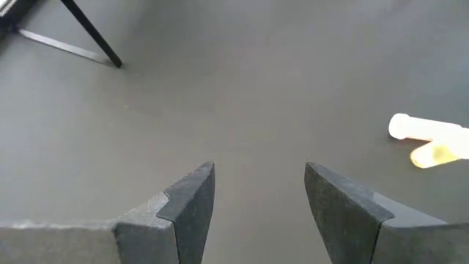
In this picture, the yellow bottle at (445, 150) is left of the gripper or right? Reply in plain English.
I'd say right.
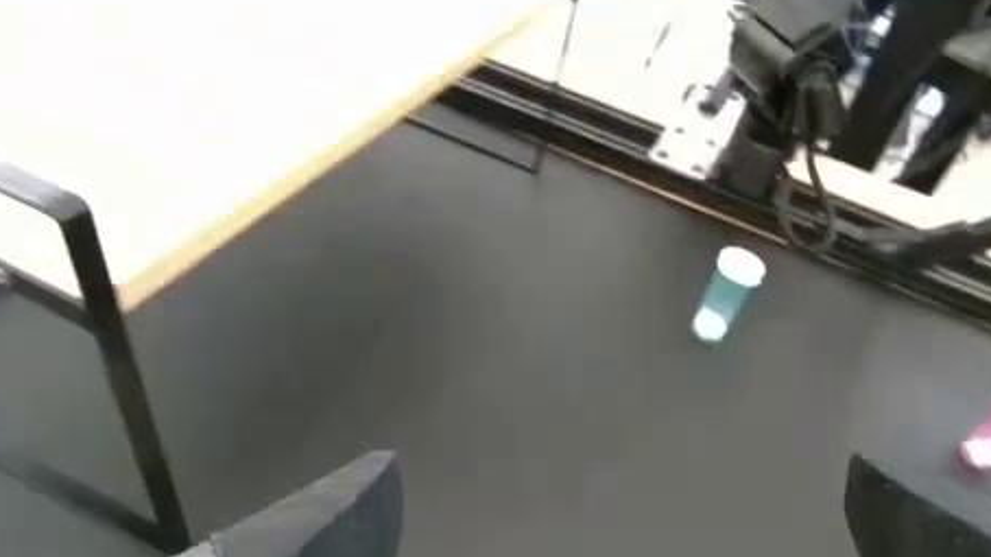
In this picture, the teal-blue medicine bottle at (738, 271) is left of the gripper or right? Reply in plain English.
I'd say right.
